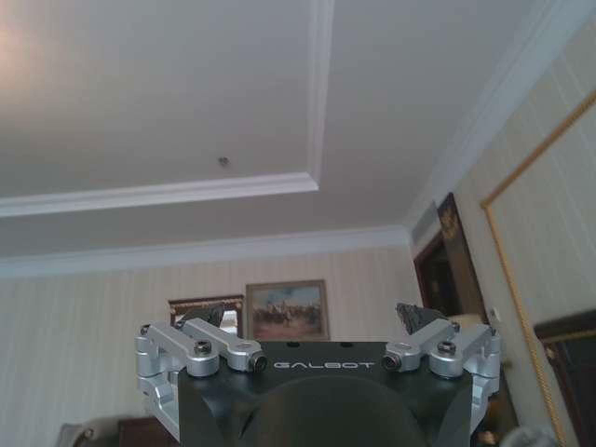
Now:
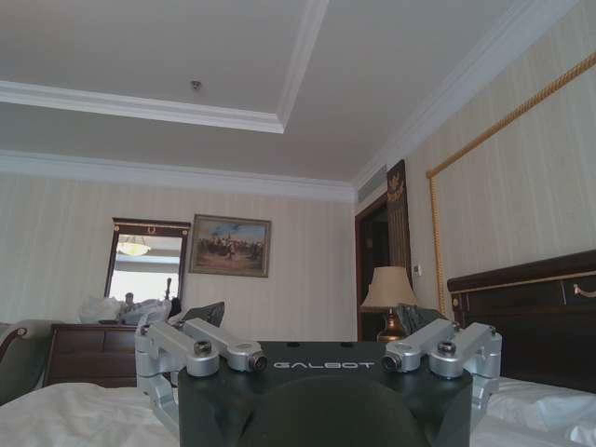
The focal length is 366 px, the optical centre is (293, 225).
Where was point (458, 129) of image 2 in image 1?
[504, 150]
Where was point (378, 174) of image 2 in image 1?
[429, 211]
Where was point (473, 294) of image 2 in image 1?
[571, 342]
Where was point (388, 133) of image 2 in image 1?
[429, 168]
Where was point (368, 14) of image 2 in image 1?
[373, 57]
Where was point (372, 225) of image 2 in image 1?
[434, 267]
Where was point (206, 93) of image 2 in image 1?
[234, 167]
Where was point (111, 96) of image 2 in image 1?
[149, 187]
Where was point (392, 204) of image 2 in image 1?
[449, 243]
